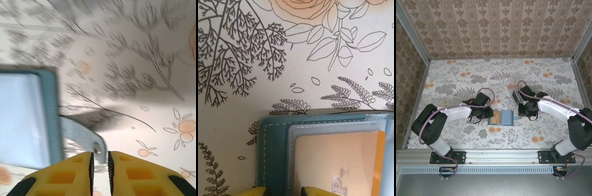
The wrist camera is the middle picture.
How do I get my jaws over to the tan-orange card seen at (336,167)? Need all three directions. Move the gripper 2.7 centimeters right, 0.6 centimeters up and 1.3 centimeters forward.
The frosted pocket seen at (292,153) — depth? I'd estimate 9.4 centimeters.
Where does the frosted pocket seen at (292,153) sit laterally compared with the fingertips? For the frosted pocket seen at (292,153): 0.3 centimeters right.
